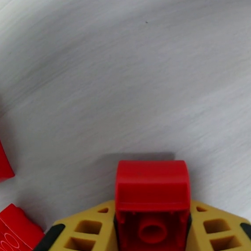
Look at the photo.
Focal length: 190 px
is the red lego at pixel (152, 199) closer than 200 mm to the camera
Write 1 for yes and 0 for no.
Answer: 1
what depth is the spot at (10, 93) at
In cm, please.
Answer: roughly 8.9 cm
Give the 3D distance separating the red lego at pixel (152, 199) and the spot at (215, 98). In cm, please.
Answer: roughly 5.7 cm
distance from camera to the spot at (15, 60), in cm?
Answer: roughly 8.7 cm
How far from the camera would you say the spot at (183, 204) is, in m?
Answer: roughly 0.066 m
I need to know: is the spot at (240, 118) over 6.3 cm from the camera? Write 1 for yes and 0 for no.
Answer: 1
